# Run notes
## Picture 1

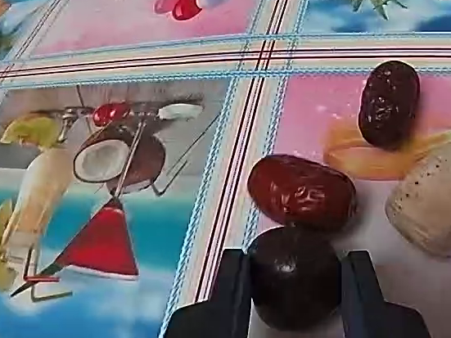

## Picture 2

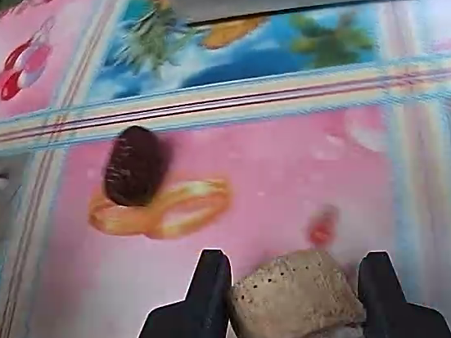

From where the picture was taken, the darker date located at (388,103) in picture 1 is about 14.6 centimeters away.
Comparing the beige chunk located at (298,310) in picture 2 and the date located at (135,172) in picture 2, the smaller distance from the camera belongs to the beige chunk.
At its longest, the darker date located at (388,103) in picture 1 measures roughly 2.8 centimeters.
